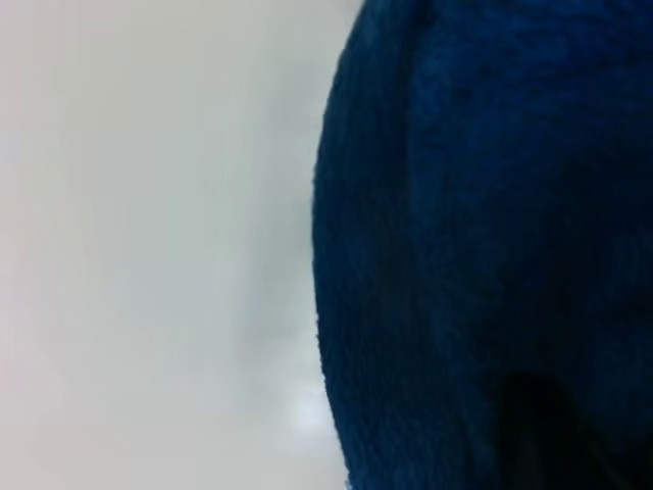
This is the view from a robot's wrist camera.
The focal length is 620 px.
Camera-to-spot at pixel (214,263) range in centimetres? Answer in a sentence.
The depth at the spot at pixel (214,263) is 13.7cm.

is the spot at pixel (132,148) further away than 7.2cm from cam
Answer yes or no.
yes

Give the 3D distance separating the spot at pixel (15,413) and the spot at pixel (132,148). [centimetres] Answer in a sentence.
A string stretched from the spot at pixel (15,413) to the spot at pixel (132,148) would measure 7.6cm.

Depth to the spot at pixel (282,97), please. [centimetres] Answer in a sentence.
From the viewpoint of this photo, the spot at pixel (282,97) is 12.3cm away.

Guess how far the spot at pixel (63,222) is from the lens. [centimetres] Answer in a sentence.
In this image, the depth of the spot at pixel (63,222) is roughly 13.7cm.

